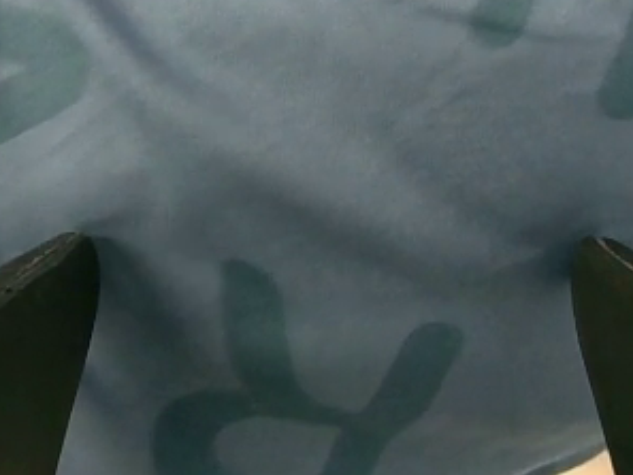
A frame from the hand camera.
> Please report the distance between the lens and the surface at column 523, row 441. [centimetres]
17.3
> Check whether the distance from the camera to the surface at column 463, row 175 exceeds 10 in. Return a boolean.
False
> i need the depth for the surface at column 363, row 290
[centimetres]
15.4
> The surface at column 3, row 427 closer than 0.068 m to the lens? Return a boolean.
False
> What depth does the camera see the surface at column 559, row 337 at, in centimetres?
15.9
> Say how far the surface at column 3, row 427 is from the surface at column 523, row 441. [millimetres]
103
